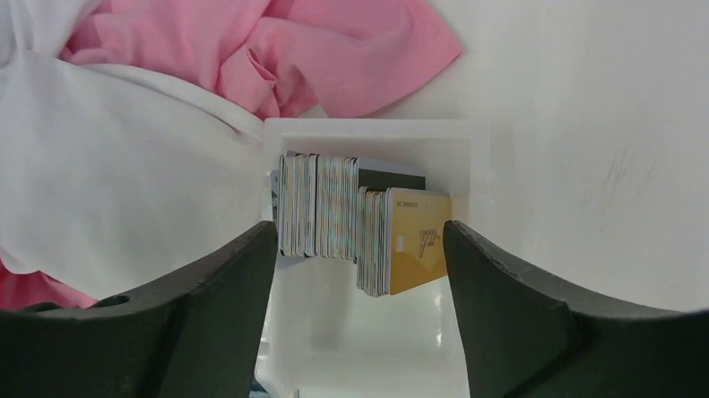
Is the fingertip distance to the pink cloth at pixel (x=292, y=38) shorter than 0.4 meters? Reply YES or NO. YES
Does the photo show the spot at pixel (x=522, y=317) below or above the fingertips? below
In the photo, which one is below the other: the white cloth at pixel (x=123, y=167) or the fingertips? the fingertips
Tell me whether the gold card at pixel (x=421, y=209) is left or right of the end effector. right
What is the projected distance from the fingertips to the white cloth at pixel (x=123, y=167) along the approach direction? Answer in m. 0.071 meters
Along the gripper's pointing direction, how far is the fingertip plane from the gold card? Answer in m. 0.051 meters
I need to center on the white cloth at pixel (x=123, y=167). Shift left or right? left
